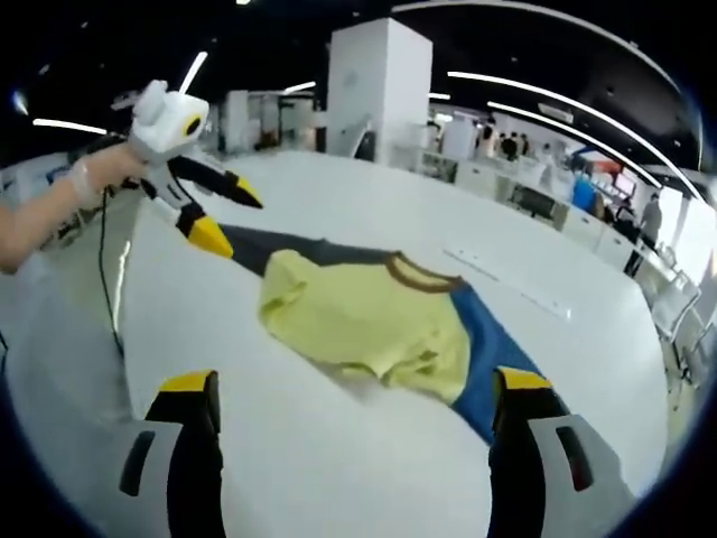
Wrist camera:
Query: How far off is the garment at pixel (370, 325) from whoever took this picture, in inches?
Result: 11.5
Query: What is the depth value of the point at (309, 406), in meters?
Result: 0.200
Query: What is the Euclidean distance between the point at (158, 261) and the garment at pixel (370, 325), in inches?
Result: 17.7
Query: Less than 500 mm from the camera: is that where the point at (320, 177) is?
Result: no
